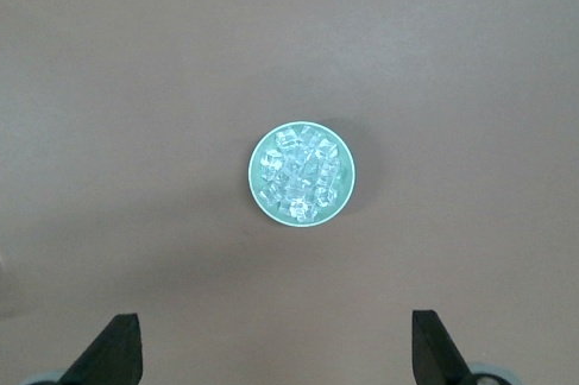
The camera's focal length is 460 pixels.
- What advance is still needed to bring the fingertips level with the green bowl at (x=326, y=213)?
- 41.8 cm
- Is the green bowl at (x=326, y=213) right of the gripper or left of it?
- right
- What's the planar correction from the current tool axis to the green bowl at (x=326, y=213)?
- 3.9 cm right / 6.6 cm down
